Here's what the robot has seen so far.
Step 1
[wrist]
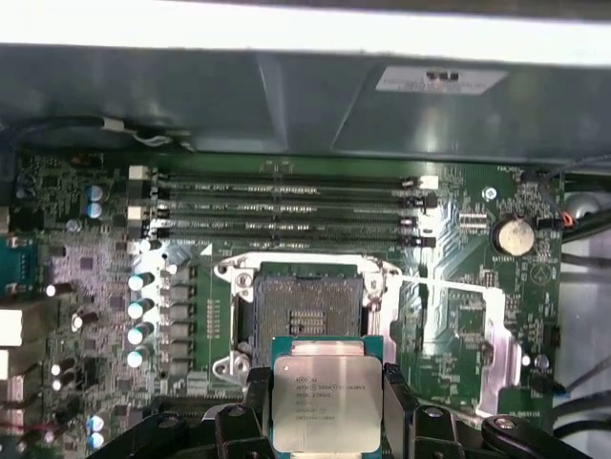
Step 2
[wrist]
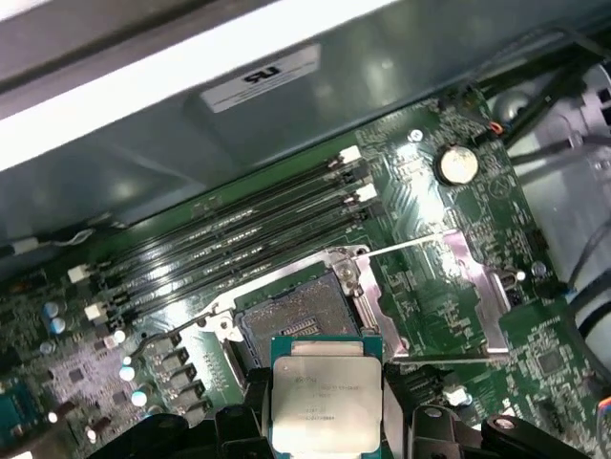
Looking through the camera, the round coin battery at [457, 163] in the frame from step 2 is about 200 millimetres away.
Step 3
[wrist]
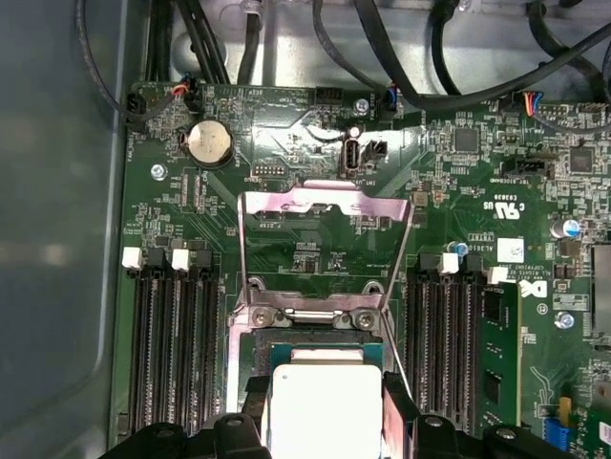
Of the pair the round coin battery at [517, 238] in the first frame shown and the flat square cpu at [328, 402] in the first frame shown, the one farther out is the round coin battery.
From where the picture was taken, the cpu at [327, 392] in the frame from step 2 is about 148 millimetres away.
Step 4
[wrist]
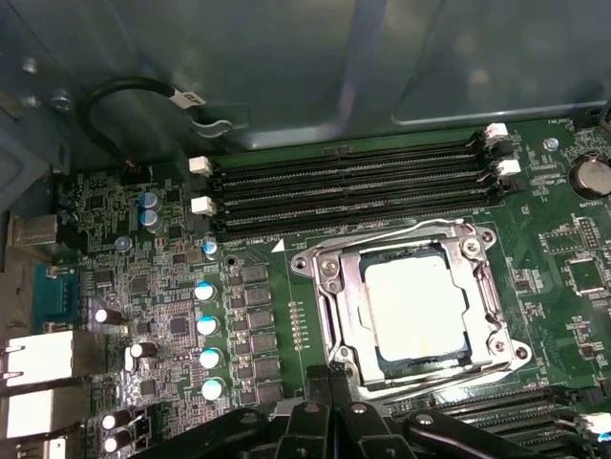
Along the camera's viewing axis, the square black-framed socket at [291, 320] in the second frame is 203 millimetres out.
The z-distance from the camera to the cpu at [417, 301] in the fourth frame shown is 169 millimetres.
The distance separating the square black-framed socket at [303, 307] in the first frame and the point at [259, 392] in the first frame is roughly 79 millimetres.
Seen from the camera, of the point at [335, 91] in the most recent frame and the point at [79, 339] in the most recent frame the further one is the point at [335, 91] in the most recent frame.
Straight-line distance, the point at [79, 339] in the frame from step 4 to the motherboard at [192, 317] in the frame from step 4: 45 millimetres.
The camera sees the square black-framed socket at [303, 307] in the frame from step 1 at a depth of 207 millimetres.
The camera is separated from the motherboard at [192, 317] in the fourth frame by 171 millimetres.
